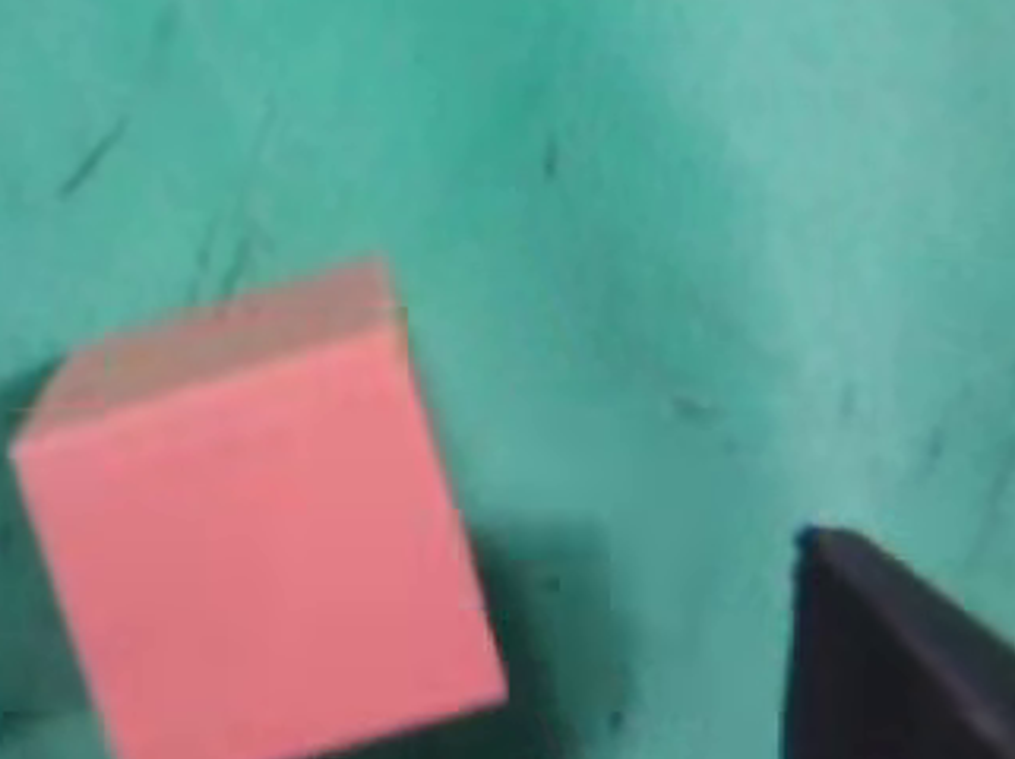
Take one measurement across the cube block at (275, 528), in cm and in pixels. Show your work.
Physical span ~ 3.0 cm
Opposite edges: (52, 594), (446, 478)
Span in pixels = sqrt((446 - 52)**2 + (594 - 478)**2) = 411 px
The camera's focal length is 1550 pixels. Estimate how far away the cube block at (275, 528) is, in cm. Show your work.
Distance from the camera = focal length * physical span / span in pixels = 1550 * 3.0 / 411 = 11.3 cm
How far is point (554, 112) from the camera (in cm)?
13.9
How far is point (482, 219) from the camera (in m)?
0.141
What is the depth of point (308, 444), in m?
0.112
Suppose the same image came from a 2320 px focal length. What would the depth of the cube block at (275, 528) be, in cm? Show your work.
Distance from the camera = focal length * physical span / span in pixels = 2320 * 3.0 / 411 = 16.9 cm
